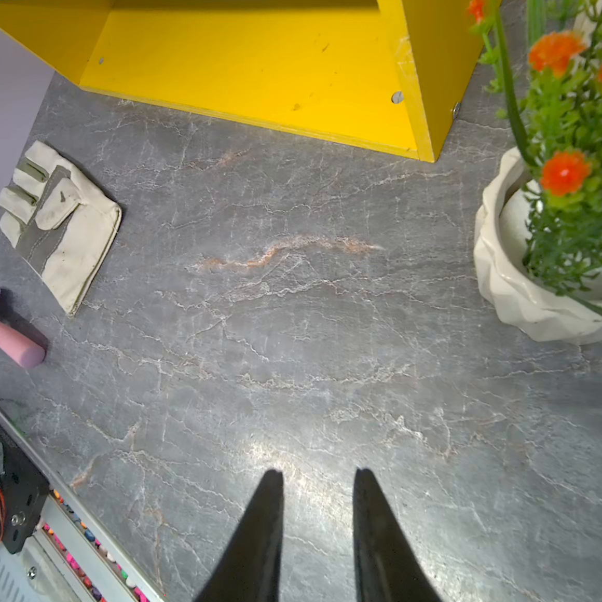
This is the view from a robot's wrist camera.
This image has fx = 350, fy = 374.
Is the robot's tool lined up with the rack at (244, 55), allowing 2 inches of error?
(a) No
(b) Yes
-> a
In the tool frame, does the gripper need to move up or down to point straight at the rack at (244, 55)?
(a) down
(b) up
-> b
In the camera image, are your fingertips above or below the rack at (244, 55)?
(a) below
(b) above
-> a
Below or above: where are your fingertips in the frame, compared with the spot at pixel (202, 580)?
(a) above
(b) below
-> a
